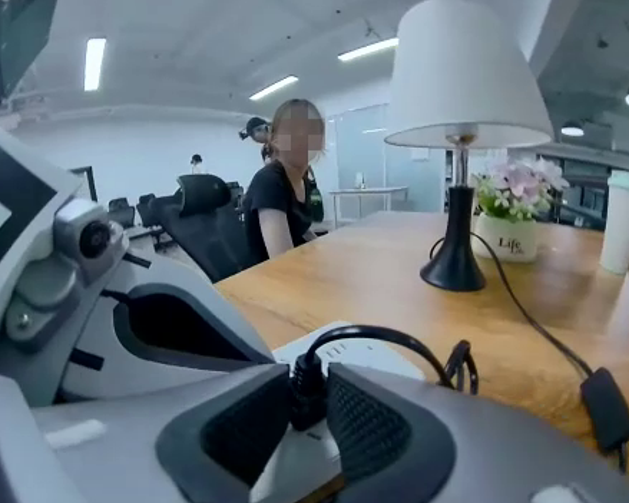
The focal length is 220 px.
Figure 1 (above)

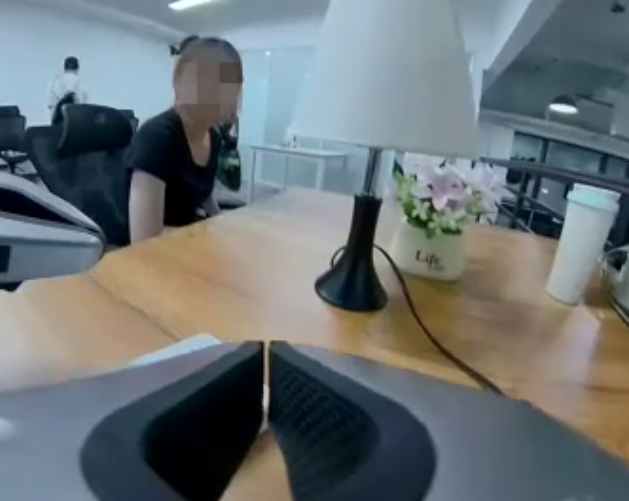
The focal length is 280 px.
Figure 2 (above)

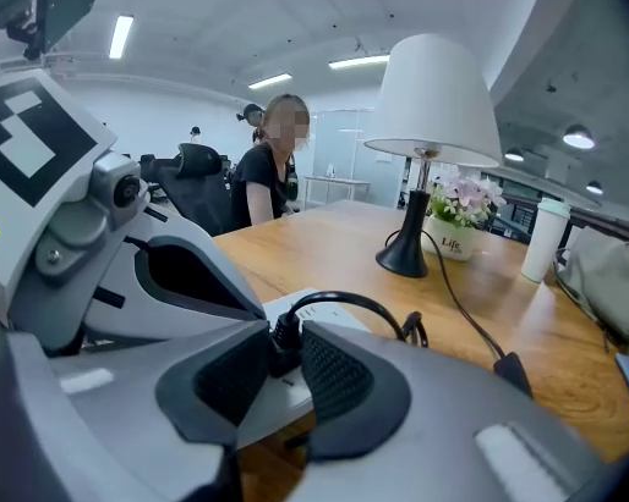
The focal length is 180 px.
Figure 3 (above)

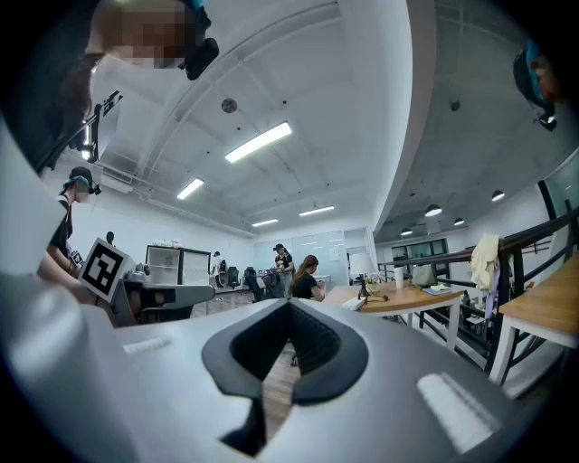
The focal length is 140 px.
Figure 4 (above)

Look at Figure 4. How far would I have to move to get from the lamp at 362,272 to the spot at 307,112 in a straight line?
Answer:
Roughly 2804 millimetres.
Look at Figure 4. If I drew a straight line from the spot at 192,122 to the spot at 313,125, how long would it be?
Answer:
Roughly 2433 millimetres.
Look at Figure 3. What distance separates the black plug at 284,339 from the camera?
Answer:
Roughly 104 millimetres.
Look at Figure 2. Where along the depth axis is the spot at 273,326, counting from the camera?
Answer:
Roughly 306 millimetres.
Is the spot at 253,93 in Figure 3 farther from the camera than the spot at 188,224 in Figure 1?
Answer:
Yes.
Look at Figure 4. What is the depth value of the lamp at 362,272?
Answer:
Roughly 980 millimetres.
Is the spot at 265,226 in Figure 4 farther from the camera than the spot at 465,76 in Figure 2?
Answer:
Yes.
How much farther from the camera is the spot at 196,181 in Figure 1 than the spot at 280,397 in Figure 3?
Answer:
761 millimetres.
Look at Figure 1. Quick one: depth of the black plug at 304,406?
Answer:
Roughly 98 millimetres.
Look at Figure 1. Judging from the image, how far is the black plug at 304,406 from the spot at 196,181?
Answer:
Roughly 993 millimetres.
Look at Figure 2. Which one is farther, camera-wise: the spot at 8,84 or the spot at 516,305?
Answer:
The spot at 8,84.
